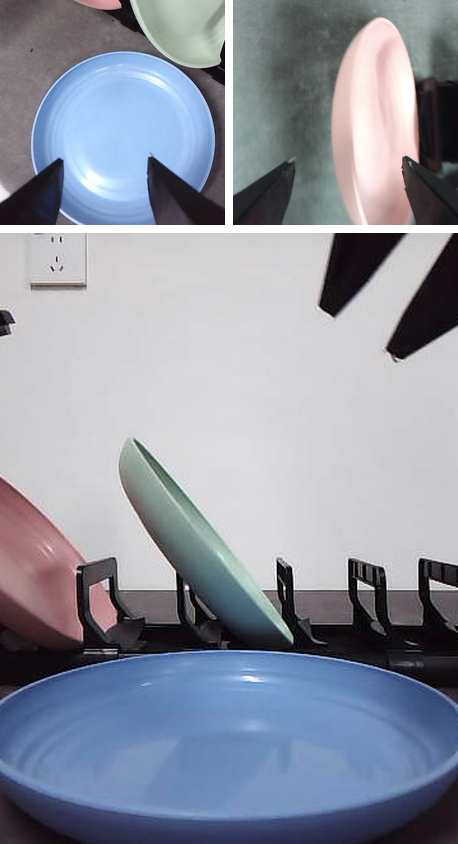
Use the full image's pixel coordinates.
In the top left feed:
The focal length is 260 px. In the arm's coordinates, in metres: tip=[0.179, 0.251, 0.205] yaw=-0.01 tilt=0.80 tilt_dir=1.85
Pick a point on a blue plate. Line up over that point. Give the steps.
Blue plate: pixel (123, 140)
Spot straight below the gripper: (148, 192)
Error right in the picture ≈ -0.025 m
Error up in the picture ≈ 0.057 m
Picture right, in the arm's axes = (cos(yaw), sin(yaw)) = (cos(-0.01), sin(-0.01)) = (1.000, -0.010)
Picture up, in the arm's axes = (-sin(yaw), cos(yaw)) = (0.010, 1.000)
Move = error right · picture right + error up · picture up = -0.025 · (1.000, -0.010) + 0.057 · (0.010, 1.000) = (-0.024, 0.057) m
Target = tip + move = (0.179, 0.251) + (-0.024, 0.057) = (0.155, 0.308) m
Length of the move = √((-0.024)² + 0.057²) = 0.062 m
Lined up already (within 0.02 m)? 0.062 ≥ 0.02, so no
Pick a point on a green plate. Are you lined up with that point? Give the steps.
Green plate: pixel (193, 10)
Spot straight below the gripper: (148, 192)
Error right in the picture ≈ 0.064 m
Error up in the picture ≈ 0.185 m
Picture right, in the arm's axes = (cos(yaw), sin(yaw)) = (cos(-0.01), sin(-0.01)) = (1.000, -0.010)
Picture up, in the arm's axes = (-sin(yaw), cos(yaw)) = (0.010, 1.000)
Move = error right · picture right + error up · picture up = 0.064 · (1.000, -0.010) + 0.185 · (0.010, 1.000) = (0.066, 0.184) m
Target = tip + move = (0.179, 0.251) + (0.066, 0.184) = (0.245, 0.435) m
Length of the move = √(0.066² + 0.184²) = 0.195 m
Lined up (within 0.02 m)? 0.195 ≥ 0.02, so no
